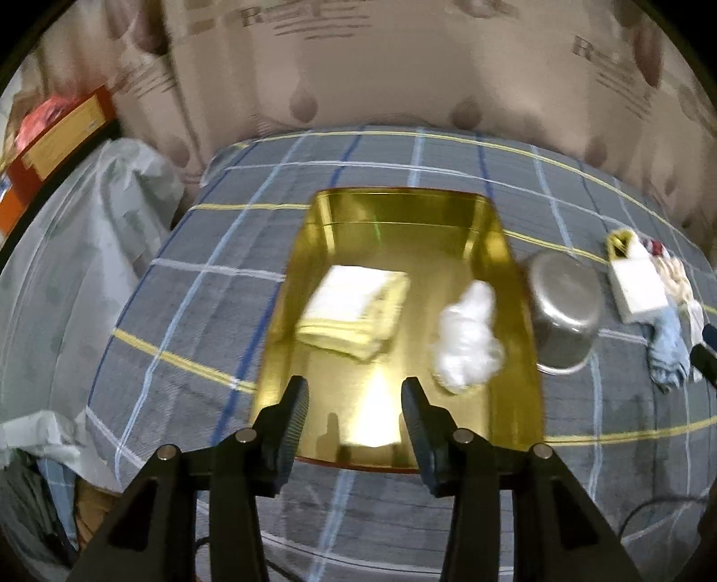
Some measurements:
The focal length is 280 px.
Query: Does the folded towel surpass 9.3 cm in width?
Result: no
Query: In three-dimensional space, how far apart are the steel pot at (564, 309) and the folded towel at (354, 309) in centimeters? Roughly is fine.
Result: roughly 17 cm
